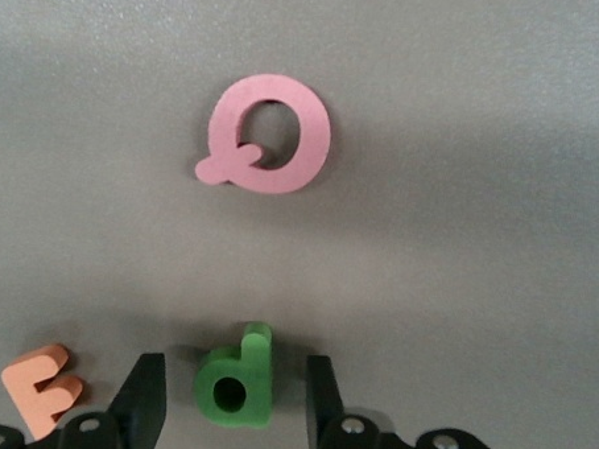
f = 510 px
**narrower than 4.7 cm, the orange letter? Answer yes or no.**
Yes.

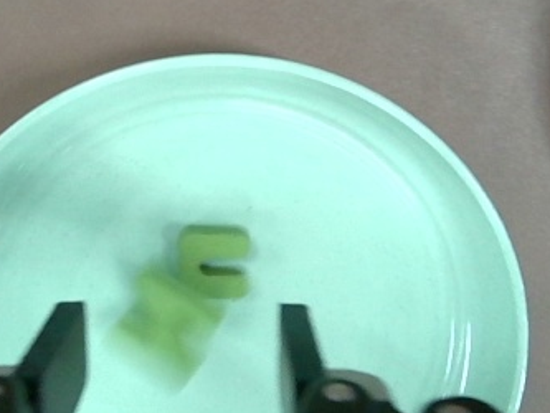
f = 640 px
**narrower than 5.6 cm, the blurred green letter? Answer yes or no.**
Yes.

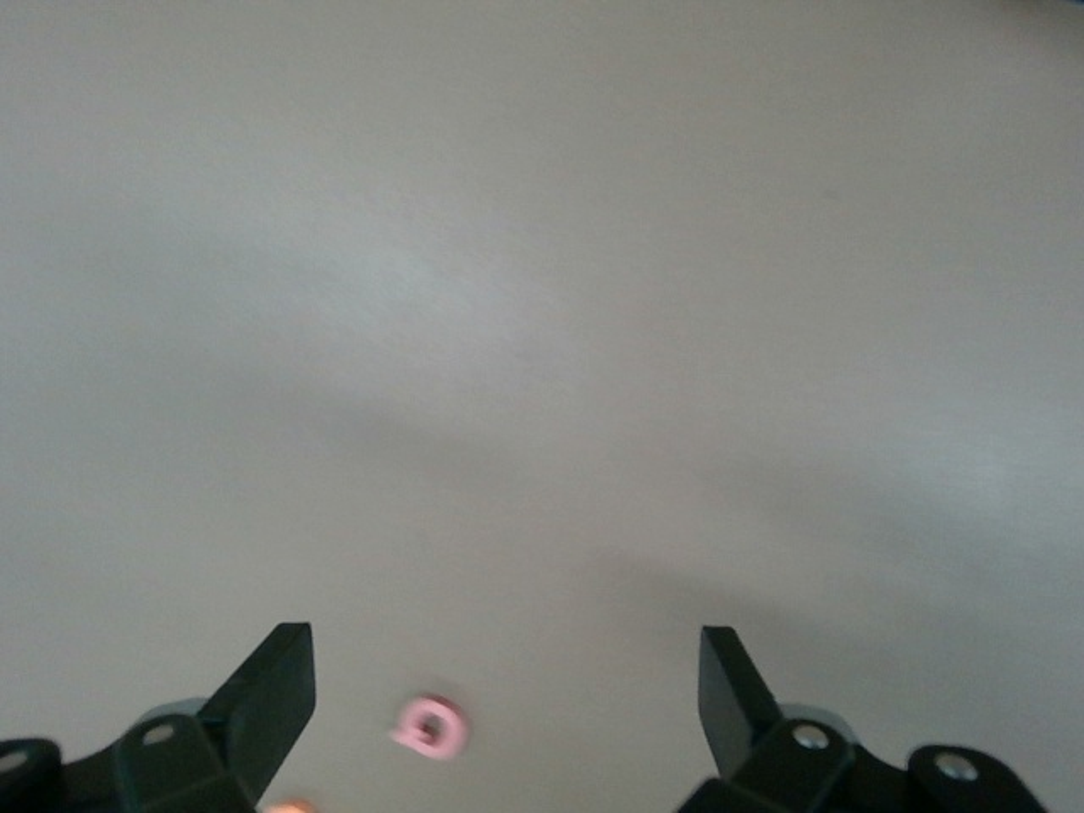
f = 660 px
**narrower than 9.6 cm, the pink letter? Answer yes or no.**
Yes.

